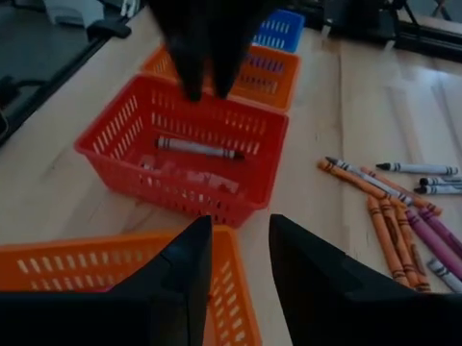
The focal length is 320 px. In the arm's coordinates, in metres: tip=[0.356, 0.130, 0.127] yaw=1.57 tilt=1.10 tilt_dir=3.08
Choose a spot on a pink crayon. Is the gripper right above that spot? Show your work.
Pink crayon: at (444, 254)
Spot straight below the gripper: (199, 338)
Error right in the picture: about 0.210 m
Error up in the picture: about 0.072 m
Picture right, in the arm's axes = (cos(yaw), sin(yaw)) = (cos(1.57), sin(1.57)) = (0.001, 1.000)
Picture up, in the arm's axes = (-sin(yaw), cos(yaw)) = (-1.000, 0.001)
Move = error right * picture right + error up * picture up = 0.210 * (0.001, 1.000) + 0.072 * (-1.000, 0.001) = (-0.072, 0.210) m
Target = tip + move = (0.356, 0.130) + (-0.072, 0.210) = (0.284, 0.340) m
Distance to move = sqrt((-0.072)^2 + 0.210^2) = 0.222 m
Lined up (within 0.02 m)? 0.222 >= 0.02, so no
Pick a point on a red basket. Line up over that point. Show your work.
Red basket: at (226, 183)
Spot straight below the gripper: (199, 338)
Error right in the picture: about 0.021 m
Error up in the picture: about 0.136 m
Picture right, in the arm's axes = (cos(yaw), sin(yaw)) = (cos(1.57), sin(1.57)) = (0.001, 1.000)
Picture up, in the arm's axes = (-sin(yaw), cos(yaw)) = (-1.000, 0.001)
Move = error right * picture right + error up * picture up = 0.021 * (0.001, 1.000) + 0.136 * (-1.000, 0.001) = (-0.136, 0.021) m
Target = tip + move = (0.356, 0.130) + (-0.136, 0.021) = (0.220, 0.151) m
Distance to move = sqrt((-0.136)^2 + 0.021^2) = 0.138 m
Lined up to begin with (within 0.02 m)? 0.138 >= 0.02, so no
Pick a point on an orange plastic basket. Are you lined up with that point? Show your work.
Orange plastic basket: at (265, 85)
Spot straight below the gripper: (199, 338)
Error right in the picture: about 0.071 m
Error up in the picture: about 0.282 m
Picture right, in the arm's axes = (cos(yaw), sin(yaw)) = (cos(1.57), sin(1.57)) = (0.001, 1.000)
Picture up, in the arm's axes = (-sin(yaw), cos(yaw)) = (-1.000, 0.001)
Move = error right * picture right + error up * picture up = 0.071 * (0.001, 1.000) + 0.282 * (-1.000, 0.001) = (-0.282, 0.071) m
Target = tip + move = (0.356, 0.130) + (-0.282, 0.071) = (0.074, 0.201) m
Distance to move = sqrt((-0.282)^2 + 0.071^2) = 0.291 m
Lined up (within 0.02 m)? 0.291 >= 0.02, so no
